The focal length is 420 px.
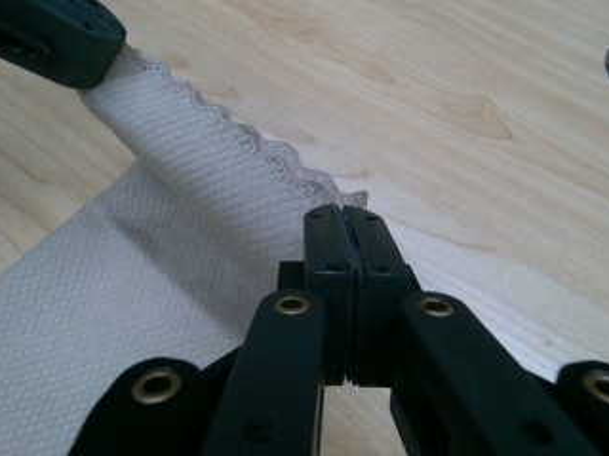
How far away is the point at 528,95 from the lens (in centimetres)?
21.9

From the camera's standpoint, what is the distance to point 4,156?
200mm

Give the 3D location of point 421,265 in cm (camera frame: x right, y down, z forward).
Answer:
(5.0, 1.6, 17.8)

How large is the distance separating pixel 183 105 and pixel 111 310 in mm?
91

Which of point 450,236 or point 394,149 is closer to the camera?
point 450,236

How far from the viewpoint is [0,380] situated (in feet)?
0.513

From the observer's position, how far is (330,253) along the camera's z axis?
0.081 m

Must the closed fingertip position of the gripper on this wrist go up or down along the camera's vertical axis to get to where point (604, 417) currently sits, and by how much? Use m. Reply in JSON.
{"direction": "down", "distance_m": 0.017}

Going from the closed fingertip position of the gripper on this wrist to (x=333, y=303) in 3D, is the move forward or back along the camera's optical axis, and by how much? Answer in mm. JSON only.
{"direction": "back", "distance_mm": 36}

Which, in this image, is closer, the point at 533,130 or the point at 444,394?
the point at 444,394

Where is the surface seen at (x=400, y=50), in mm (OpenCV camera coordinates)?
(54, -100, 232)

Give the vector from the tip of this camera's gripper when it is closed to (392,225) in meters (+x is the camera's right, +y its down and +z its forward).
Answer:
(0.030, -0.008, 0.073)

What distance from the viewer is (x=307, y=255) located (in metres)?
0.080

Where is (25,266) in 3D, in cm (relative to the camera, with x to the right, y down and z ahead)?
(-11.8, 1.7, 17.4)

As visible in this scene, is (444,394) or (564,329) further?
(564,329)

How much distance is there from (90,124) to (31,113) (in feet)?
0.108

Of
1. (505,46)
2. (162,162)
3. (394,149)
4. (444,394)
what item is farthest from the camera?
(505,46)

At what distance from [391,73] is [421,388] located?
0.643 feet

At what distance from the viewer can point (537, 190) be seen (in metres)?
0.194

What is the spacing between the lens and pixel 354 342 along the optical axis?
0.254 ft

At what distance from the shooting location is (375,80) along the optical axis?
0.222 metres

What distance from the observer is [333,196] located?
0.357ft

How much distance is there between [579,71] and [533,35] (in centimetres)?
3.4

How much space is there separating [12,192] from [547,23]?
0.304 m

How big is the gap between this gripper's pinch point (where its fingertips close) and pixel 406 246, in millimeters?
78

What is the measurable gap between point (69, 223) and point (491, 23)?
25.3 cm

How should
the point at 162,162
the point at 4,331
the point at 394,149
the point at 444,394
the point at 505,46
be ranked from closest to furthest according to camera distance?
the point at 444,394 < the point at 162,162 < the point at 4,331 < the point at 394,149 < the point at 505,46
